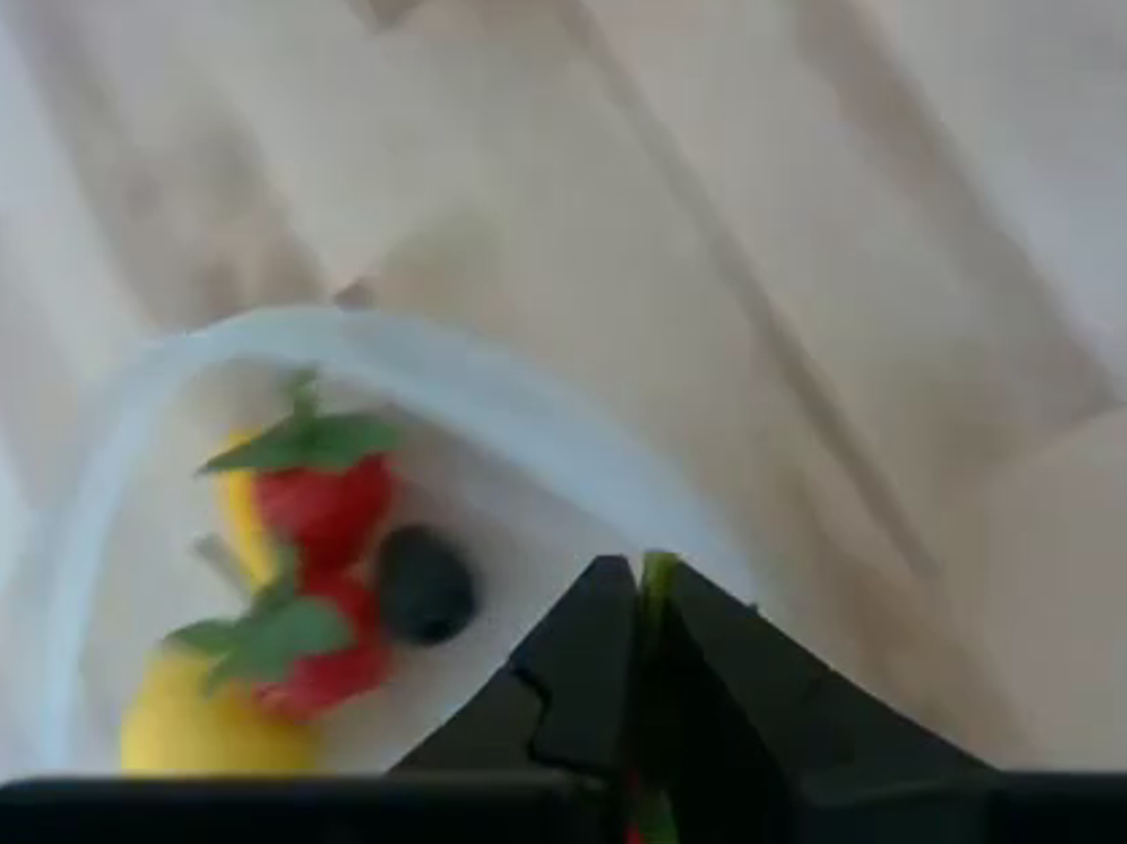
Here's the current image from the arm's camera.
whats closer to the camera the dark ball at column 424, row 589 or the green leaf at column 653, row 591 the green leaf
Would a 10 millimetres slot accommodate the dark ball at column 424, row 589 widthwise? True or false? false
